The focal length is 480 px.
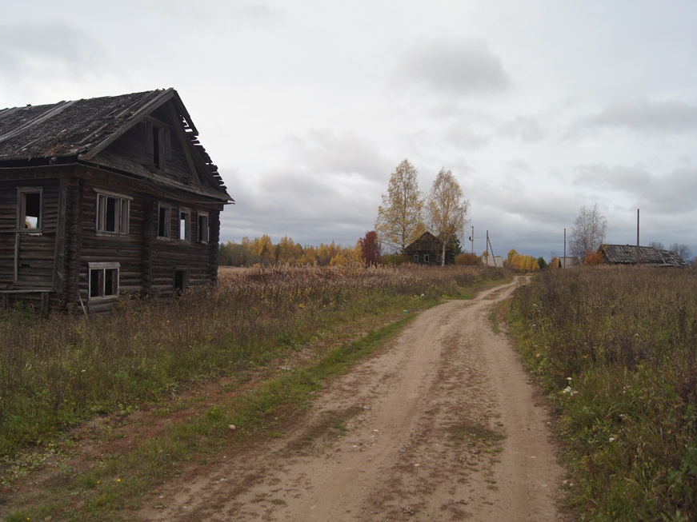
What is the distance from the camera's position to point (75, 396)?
22.5 ft

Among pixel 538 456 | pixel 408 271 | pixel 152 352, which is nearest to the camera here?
pixel 538 456

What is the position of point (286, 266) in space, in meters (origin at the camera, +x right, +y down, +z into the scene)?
(-3.71, 0.34, 28.14)

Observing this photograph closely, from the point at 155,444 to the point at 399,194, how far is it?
45945 mm

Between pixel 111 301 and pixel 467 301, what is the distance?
16.7 metres

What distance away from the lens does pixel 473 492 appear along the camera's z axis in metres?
4.87

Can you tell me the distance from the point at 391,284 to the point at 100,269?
45.1 feet

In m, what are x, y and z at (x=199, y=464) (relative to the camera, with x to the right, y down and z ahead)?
(-1.73, 2.36, 5.49)

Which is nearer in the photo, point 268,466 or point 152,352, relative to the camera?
point 268,466

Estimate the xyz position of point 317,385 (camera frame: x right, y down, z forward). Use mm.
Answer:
(-580, 2313, 8789)

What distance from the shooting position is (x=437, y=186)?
5165 centimetres

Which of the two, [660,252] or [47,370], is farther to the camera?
[660,252]

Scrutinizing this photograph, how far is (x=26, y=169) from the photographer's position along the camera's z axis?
49.3ft

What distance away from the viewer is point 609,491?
14.6ft

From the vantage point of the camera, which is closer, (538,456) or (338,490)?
(338,490)

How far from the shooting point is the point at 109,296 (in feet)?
53.8

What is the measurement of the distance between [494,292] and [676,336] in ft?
80.8

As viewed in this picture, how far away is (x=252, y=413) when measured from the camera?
7112mm

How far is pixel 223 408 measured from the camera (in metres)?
7.15

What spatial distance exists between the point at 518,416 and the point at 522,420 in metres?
0.18

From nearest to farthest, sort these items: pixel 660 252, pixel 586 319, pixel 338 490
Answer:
pixel 338 490
pixel 586 319
pixel 660 252

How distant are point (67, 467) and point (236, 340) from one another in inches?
212

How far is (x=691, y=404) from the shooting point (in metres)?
4.79
